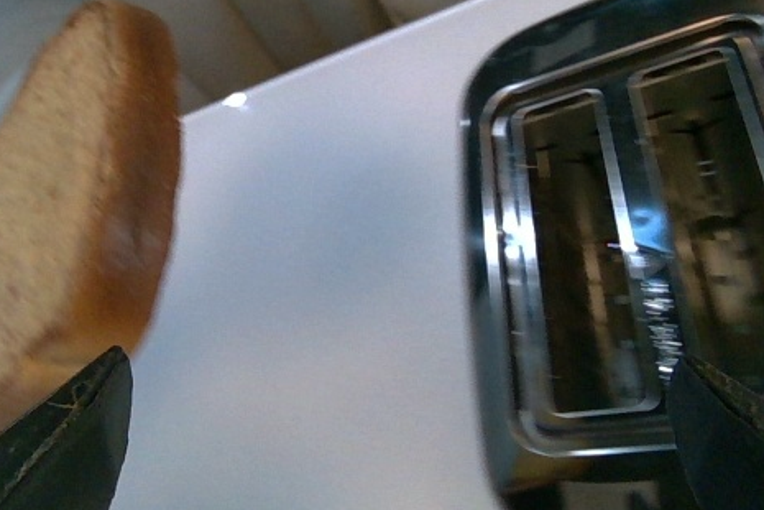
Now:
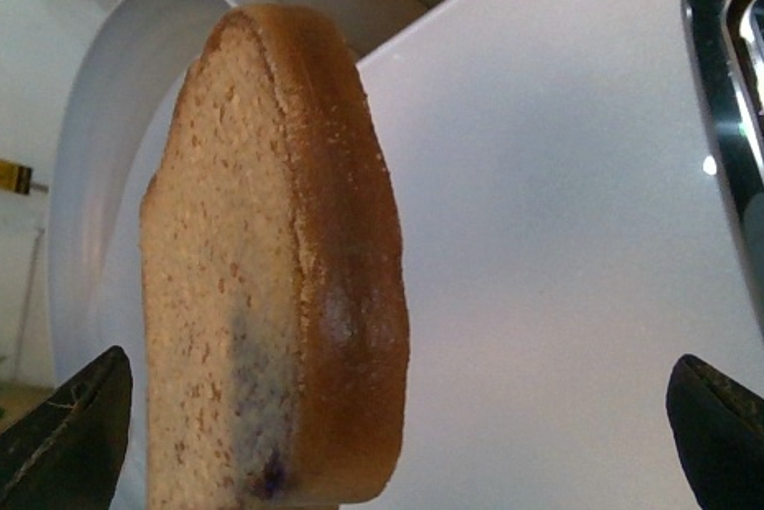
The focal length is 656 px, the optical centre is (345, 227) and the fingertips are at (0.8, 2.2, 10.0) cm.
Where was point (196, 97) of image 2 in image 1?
[47, 64]
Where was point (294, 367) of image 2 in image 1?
[84, 248]
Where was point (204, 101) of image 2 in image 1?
[53, 66]
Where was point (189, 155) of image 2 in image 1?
[30, 110]
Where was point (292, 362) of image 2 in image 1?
[83, 245]
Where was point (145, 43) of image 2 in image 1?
out of view
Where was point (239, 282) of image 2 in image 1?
[52, 199]
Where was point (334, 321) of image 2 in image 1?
[120, 219]
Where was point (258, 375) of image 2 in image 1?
[53, 264]
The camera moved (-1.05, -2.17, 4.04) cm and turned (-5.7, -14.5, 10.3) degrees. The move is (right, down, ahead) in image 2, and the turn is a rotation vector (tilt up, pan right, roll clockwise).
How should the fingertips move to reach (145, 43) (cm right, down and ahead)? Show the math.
In image 1: out of view, so can't triangulate
Depth: about 25.0 cm
Right of the camera = (x - centre x) * depth / focal length = (145 - 345) * 25.0 / 656 = -7.6 cm
Down from the camera = (y - centre y) * depth / focal length = (43 - 227) * 25.0 / 656 = -7.0 cm
Offset = (right, down, depth) - fingertips = (-7.6, -7.0, 25.0) - (0.8, 2.2, 10.0) = (-8.4, -9.2, 15.0) cm
Between the fingers? no
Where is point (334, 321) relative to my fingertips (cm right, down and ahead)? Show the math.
In image 1: (120, 219)
Lens distortion: small
Corrected for the turn = (120, 219) rotated by (5.7, 14.5, -10.3) degrees = (289, 180)
Parallax in y = 180 - 321 = -141 px
Pixels from centre = 180 - 227 = -47 px
Depth = (focal length * move down - pixels from centre * move ahead) / parallax = (656 * (-2.17) - (-47) * 4.04) / (-141) = (-1423.52 - (-189.88)) / (-141) = -1233.64 / (-141) = 8.7 cm
Right of the camera = (x - centre x) * depth / focal length = (334 - 345) * 8.7 / 656 = -0.1 cm
Down from the camera = (y - centre y) * depth / focal length = (321 - 227) * 8.7 / 656 = 1.2 cm
Offset = (right, down, depth) - fingertips = (-0.1, 1.2, 8.7) - (0.8, 2.2, 10.0) = (-0.9, -1.0, -1.3) cm
Between the fingers? maybe
